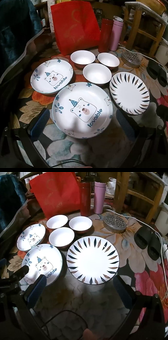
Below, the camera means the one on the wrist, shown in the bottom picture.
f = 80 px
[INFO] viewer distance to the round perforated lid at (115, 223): 37 centimeters.
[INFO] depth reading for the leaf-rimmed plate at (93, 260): 31 centimeters.
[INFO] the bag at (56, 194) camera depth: 31 centimeters.
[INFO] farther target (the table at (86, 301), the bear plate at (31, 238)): The bear plate.
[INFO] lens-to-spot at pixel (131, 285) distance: 26 centimeters.
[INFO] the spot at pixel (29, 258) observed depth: 29 centimeters.
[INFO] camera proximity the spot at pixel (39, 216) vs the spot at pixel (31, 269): The spot at pixel (31, 269).
